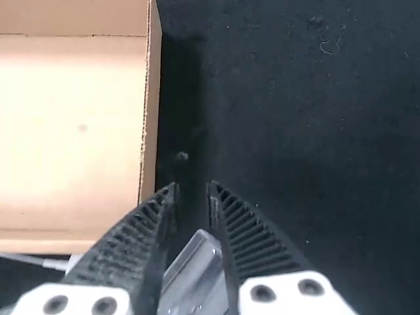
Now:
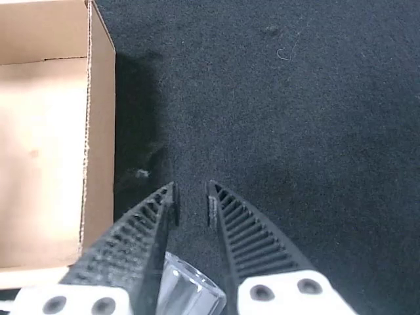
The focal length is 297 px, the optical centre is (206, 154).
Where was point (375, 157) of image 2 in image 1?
[403, 159]
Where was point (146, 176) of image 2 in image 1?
[186, 158]
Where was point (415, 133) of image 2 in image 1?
out of view
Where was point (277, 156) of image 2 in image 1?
[310, 149]
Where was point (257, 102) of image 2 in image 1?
[296, 95]
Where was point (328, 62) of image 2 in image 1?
[370, 59]
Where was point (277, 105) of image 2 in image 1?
[315, 100]
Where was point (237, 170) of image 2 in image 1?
[271, 160]
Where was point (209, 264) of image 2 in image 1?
hidden
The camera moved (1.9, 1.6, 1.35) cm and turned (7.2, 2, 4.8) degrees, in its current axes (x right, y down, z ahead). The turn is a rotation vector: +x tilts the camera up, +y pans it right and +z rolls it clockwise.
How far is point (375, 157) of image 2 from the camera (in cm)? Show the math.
Match in image 1: (403, 159)
Lens distortion: small
Without the rotation = (403, 159) rotated by (-7.2, -2, -4.8) degrees = (391, 180)
Disparity in y = 180 - 157 = 23 px
Pixels from centre = 180 - 154 = 26 px
Depth = (focal length * move down - pixels from centre * move ahead) / disparity = (297 * 1.6 - 26 * 1.35) / 23 = (475.2 - 35.1) / 23 = 440.1 / 23 = 19.1 cm
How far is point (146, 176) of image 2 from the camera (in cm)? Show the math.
Match in image 1: (186, 158)
Lens distortion: small
Without the rotation = (186, 158) rotated by (-7.2, -2, -4.8) degrees = (177, 198)
Disparity in x = 177 - 146 = 31 px
Pixels from centre = 177 - 206 = -29 px
Depth = (focal length * move right - pixels from centre * move ahead) / disparity = (297 * 1.9 - (-29) * 1.35) / 31 = (564.3 - (-39.15)) / 31 = 603.45 / 31 = 19.5 cm
